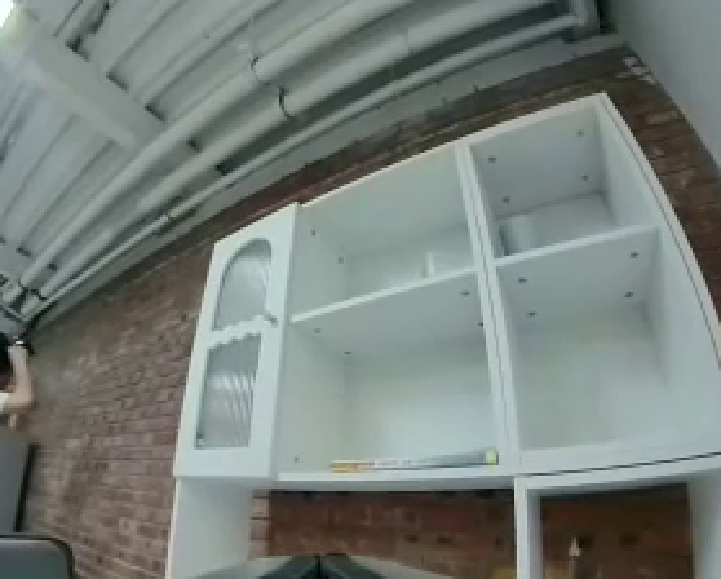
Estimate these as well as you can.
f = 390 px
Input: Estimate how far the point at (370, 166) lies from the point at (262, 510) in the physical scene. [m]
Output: Roughly 1.197 metres.
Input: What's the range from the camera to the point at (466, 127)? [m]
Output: Roughly 1.277 metres.
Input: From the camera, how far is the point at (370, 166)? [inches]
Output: Roughly 55.8 inches.
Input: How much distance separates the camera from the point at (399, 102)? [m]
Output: Roughly 1.420 metres.
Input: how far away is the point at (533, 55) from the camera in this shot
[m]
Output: Roughly 1.241 metres.
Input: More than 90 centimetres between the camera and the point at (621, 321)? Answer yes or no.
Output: No.
